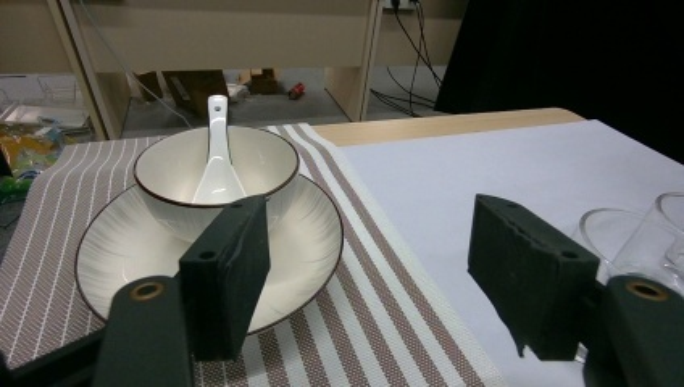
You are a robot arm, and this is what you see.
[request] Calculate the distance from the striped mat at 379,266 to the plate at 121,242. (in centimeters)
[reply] 19.7 centimetres
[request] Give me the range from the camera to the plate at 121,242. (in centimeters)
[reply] 25.7 centimetres
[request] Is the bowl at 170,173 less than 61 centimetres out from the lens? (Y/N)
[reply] Y
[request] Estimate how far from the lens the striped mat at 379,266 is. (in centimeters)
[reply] 28.4 centimetres
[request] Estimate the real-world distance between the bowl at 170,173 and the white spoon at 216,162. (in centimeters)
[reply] 3.6 centimetres
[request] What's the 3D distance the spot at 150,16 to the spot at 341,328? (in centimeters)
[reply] 147.3 centimetres
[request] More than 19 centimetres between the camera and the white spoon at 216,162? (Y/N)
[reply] Y
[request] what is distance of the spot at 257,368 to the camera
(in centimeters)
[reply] 21.1 centimetres
